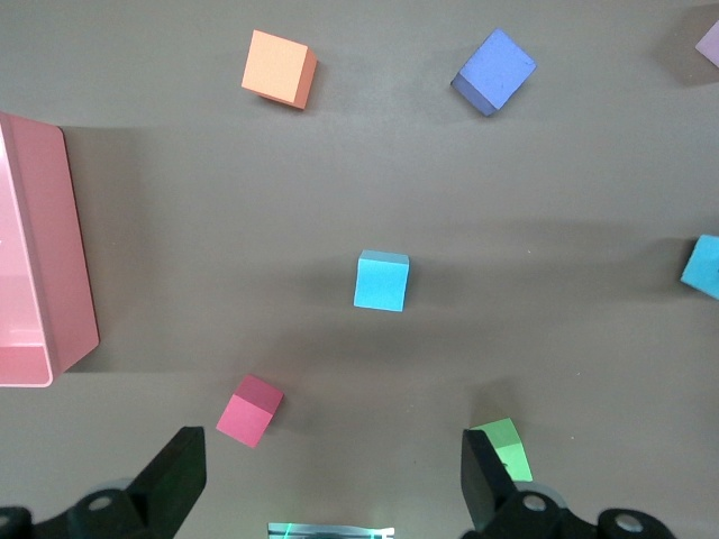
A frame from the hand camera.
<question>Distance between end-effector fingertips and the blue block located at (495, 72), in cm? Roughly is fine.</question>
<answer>About 42 cm</answer>
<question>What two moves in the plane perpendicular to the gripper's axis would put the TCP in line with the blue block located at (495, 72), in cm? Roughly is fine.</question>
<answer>Right: 15 cm and up: 25 cm</answer>
